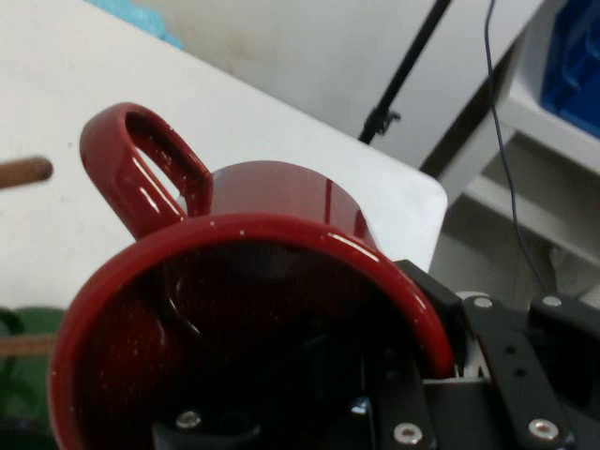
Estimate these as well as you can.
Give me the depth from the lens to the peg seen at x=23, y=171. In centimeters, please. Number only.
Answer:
17.9
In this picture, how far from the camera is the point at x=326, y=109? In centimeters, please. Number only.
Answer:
116.1
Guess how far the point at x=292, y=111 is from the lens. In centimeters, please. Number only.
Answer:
66.6
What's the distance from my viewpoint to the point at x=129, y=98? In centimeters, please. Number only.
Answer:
59.9
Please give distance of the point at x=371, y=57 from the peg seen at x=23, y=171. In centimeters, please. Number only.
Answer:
93.7
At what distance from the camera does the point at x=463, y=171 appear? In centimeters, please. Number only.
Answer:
107.5
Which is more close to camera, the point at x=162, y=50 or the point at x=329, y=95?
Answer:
point at x=162, y=50
